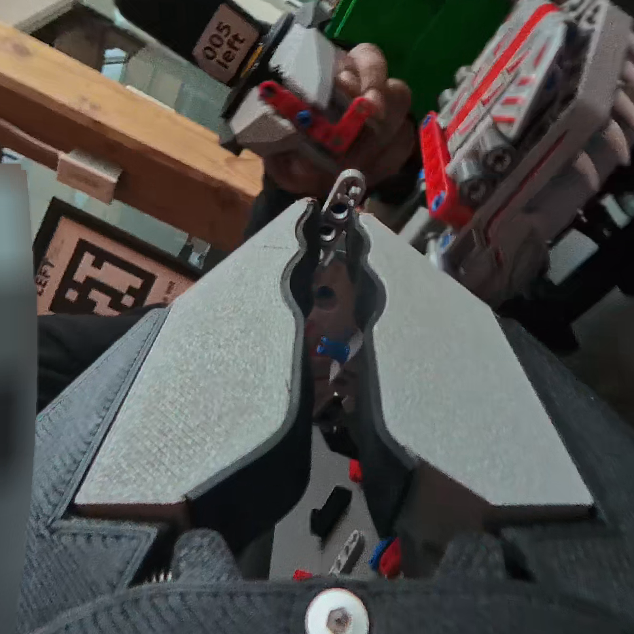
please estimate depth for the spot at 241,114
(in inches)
The camera is 10.5 inches from the spot at 241,114.

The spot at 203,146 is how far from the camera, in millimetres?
The camera is 1141 millimetres from the spot at 203,146.

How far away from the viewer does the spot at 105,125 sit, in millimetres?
1032 millimetres or so.

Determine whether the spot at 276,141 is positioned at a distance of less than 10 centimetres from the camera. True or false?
False

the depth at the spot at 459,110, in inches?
It's roughly 5.3 inches from the lens.

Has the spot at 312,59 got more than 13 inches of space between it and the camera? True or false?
False

